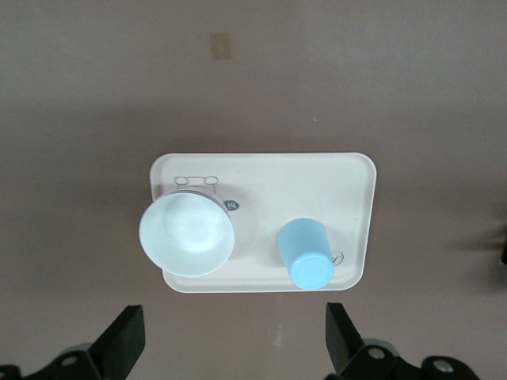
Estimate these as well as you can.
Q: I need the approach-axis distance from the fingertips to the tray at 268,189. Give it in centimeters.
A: 26.9 cm.
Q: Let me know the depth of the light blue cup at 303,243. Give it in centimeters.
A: 39.2 cm.
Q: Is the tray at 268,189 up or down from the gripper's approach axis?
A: Up.
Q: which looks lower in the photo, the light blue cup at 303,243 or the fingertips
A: The fingertips.
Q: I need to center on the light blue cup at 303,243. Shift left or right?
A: Right.
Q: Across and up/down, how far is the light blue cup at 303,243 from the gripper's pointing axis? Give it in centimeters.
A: Right by 7.1 cm / down by 2.1 cm.
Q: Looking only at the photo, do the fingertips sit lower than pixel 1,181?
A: Yes.
